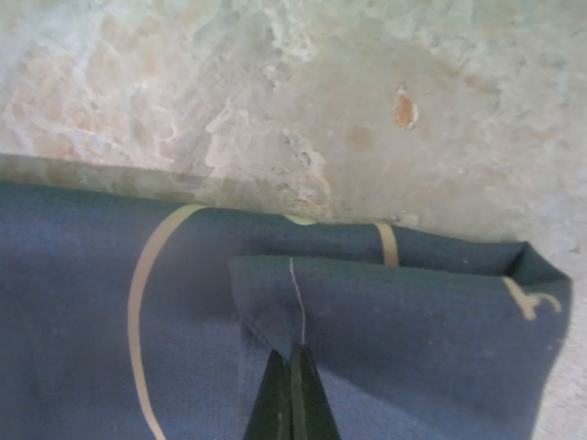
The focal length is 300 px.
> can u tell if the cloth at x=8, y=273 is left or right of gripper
Left.
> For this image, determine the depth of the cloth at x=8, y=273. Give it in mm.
107 mm.
